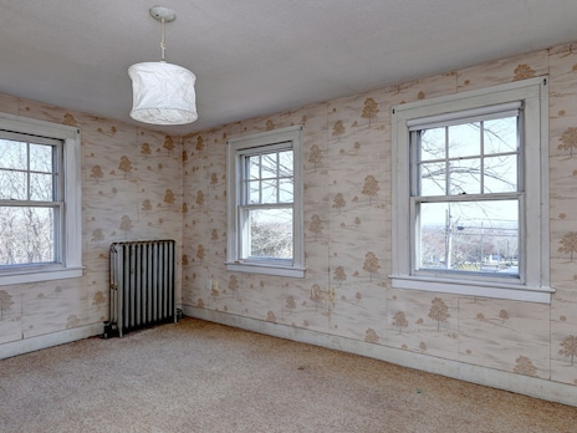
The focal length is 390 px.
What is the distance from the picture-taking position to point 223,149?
15.2 ft

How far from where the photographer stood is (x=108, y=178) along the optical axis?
434 cm

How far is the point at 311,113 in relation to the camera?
12.7 ft

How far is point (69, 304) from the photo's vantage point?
402cm

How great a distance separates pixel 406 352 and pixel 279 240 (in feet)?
5.75

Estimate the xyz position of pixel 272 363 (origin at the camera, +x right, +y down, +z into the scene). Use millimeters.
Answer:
(-131, 1266, 3297)

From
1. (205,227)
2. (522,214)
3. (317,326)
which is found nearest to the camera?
(522,214)

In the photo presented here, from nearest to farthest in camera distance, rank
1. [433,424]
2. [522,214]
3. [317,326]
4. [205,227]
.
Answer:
[433,424] → [522,214] → [317,326] → [205,227]

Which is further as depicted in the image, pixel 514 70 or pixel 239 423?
pixel 514 70

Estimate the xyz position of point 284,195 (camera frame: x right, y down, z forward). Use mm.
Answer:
(-43, -218, 4171)

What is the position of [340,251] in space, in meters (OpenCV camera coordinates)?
(0.49, 0.34, 3.64)

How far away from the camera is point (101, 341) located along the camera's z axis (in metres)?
3.99

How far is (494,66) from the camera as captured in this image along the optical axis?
285 centimetres

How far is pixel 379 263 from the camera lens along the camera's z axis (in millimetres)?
3387

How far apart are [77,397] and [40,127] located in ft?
8.44

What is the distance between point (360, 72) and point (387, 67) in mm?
216

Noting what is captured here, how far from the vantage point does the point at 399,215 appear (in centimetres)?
327

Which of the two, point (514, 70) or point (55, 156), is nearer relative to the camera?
point (514, 70)

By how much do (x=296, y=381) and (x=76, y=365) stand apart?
191 centimetres

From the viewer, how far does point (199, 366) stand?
3251 mm

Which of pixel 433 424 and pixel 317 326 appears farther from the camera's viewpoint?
pixel 317 326

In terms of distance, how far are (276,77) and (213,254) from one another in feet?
7.75

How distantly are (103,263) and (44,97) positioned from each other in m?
1.74
